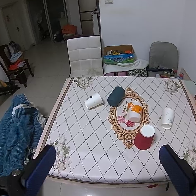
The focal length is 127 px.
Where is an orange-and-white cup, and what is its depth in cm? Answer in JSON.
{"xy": [134, 110], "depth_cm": 61.2}
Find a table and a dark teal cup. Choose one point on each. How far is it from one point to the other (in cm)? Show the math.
Table: at (85, 150), depth ≈ 55.6 cm
Dark teal cup: at (115, 96), depth ≈ 69.9 cm
Offset in the image plane ≈ 29.8 cm
Depth offset = 69.9 − 55.6 = 14.3 cm
Total distance = √(offset in the image plane² + depth offset²) = √(29.8² + 14.3²) = 33.1 cm
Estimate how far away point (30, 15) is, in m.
3.12
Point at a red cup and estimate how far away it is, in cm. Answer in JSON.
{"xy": [144, 137], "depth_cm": 47.9}
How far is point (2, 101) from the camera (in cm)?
186.1
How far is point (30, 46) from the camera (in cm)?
377.7
